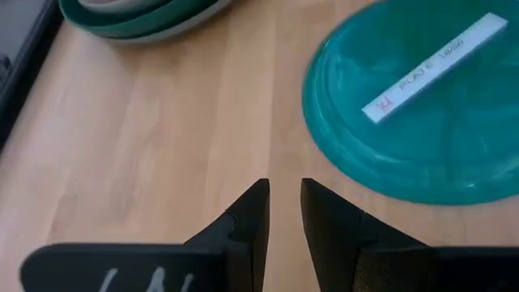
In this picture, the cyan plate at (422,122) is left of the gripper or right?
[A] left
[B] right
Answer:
B
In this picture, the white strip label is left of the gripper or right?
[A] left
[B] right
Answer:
B
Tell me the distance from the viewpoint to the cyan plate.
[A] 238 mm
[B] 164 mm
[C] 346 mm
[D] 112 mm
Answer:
B
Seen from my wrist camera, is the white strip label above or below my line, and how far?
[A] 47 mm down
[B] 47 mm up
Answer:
B
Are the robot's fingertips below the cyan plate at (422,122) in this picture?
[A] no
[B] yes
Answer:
B
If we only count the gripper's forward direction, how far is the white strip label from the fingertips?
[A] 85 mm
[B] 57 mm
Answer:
A
